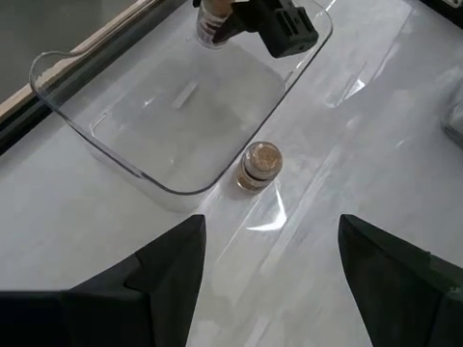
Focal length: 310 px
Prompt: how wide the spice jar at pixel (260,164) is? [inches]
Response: approximately 1.5 inches

